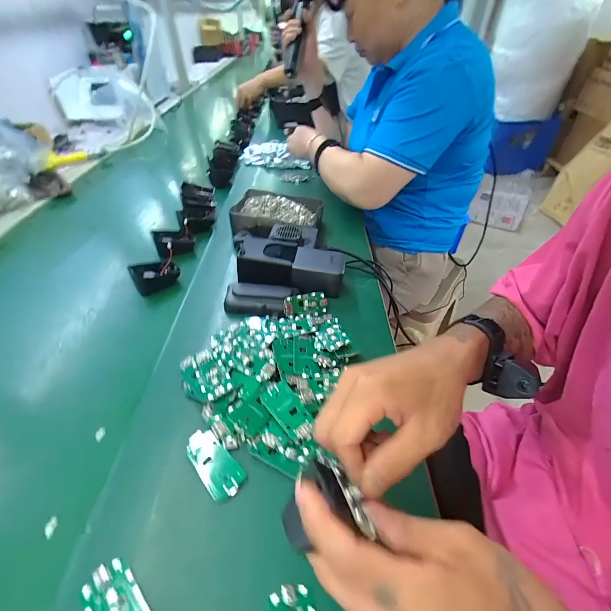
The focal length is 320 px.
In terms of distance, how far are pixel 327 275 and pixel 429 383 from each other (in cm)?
26.6

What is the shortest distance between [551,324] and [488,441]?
0.544 feet

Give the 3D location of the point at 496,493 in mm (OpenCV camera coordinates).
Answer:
(208, 205, 345)

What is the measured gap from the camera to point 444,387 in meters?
0.216

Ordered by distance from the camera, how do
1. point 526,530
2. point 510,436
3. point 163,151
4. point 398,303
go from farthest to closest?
point 163,151, point 398,303, point 510,436, point 526,530

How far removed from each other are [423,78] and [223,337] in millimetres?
563

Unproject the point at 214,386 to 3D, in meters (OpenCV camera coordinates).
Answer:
(-0.096, 0.086, 0.335)

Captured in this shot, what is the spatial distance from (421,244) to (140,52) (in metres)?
1.460

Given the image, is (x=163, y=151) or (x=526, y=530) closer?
(x=526, y=530)

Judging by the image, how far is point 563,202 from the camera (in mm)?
2016

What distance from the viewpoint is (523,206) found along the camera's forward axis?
2.297 metres

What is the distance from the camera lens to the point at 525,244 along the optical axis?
1.869 metres

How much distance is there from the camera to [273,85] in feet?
3.950

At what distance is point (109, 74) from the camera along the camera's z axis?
4.225 feet

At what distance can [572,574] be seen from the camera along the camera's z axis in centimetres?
26.9

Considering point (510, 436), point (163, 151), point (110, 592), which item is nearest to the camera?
point (110, 592)

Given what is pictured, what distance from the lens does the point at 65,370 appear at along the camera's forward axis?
841mm

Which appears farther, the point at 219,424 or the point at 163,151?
the point at 163,151

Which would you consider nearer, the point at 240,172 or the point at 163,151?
the point at 240,172

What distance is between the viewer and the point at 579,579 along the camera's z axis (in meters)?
0.265

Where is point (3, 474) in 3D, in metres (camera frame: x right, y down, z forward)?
(-0.732, 0.410, 0.765)

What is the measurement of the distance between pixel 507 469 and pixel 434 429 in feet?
0.791

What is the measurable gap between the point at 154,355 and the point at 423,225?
818 mm
